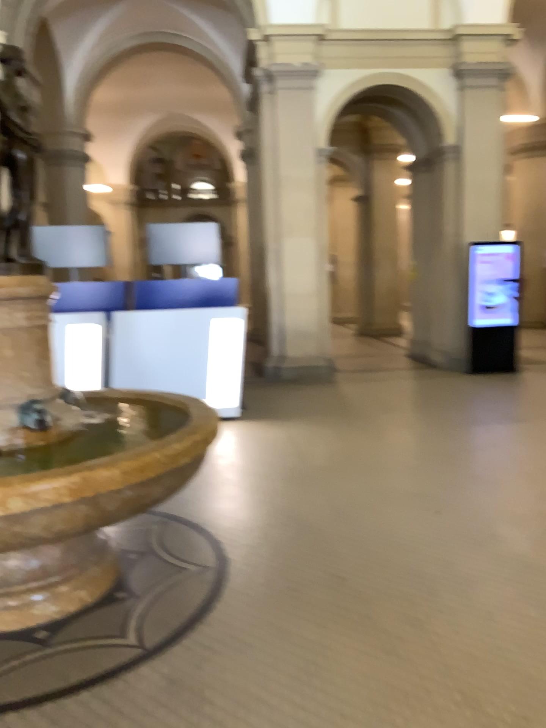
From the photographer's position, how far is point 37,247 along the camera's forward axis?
2.94m

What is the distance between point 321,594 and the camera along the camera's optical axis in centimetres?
279

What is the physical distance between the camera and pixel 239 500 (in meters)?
3.99

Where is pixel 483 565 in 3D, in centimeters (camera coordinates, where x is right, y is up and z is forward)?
(103, -100, 301)

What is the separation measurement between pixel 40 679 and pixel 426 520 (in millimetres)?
2198

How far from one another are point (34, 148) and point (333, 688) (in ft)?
8.55

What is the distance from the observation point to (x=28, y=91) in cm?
282

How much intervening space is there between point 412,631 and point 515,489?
1.83 meters

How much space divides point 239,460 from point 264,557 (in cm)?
166

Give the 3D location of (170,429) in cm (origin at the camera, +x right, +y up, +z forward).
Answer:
(-53, -35, 313)

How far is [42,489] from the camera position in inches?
82.0

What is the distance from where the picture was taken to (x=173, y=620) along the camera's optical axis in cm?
263

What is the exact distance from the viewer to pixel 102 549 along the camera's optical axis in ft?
9.94

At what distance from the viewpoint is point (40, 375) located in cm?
281

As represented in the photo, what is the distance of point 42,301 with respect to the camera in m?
2.80

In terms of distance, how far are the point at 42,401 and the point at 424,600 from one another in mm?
1930

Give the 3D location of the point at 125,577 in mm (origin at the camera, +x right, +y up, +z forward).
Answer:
(-735, -1063, 3027)

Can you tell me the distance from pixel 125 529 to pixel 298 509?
1052mm
